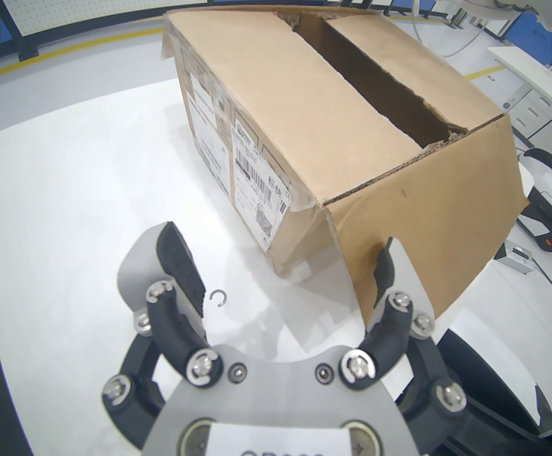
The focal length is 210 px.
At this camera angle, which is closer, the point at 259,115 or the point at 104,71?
the point at 259,115

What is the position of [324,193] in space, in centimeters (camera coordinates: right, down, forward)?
(2.4, -1.9, 11.3)

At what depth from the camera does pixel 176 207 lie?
267 millimetres

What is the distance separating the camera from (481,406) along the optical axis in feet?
1.511

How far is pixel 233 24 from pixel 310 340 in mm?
326

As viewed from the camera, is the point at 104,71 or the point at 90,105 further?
the point at 104,71

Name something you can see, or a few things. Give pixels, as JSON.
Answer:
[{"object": "small metal C-shaped ring", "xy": [218, 299]}]

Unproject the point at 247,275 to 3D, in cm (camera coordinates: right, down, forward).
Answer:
(-4.0, 5.7, 24.6)

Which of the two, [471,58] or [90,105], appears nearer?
[90,105]

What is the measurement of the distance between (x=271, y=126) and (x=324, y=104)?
0.162ft

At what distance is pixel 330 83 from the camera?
0.162m

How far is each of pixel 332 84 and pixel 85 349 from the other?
0.329 m

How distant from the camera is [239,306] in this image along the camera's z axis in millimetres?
230

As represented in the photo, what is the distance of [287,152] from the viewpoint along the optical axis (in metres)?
0.122

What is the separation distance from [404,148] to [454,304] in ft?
0.860

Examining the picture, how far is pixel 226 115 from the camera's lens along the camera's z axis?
159 millimetres

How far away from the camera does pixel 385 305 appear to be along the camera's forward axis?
83 millimetres

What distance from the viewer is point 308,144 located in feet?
0.421
